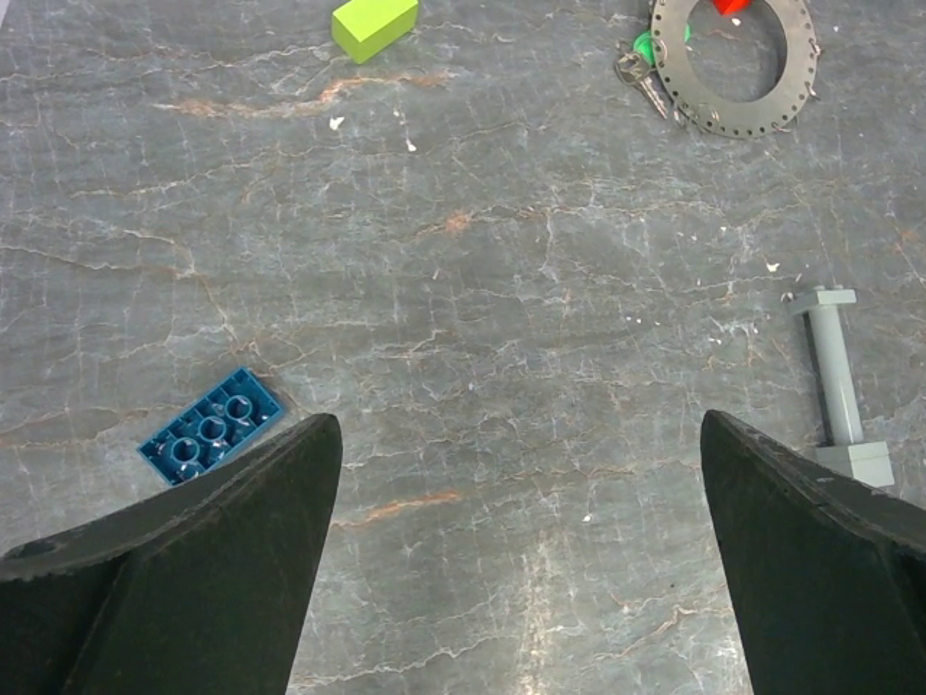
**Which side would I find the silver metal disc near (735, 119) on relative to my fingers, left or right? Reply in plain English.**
Measured against the claw, the silver metal disc near (735, 119) lies right.

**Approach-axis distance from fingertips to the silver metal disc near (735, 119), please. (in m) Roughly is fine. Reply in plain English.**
Moving straight along its axis, the tool tip reaches the level of the silver metal disc near (735, 119) after 0.35 meters.

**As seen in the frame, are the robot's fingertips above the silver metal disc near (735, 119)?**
No.

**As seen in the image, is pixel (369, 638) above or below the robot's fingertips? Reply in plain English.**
In the image, pixel (369, 638) is below the robot's fingertips.

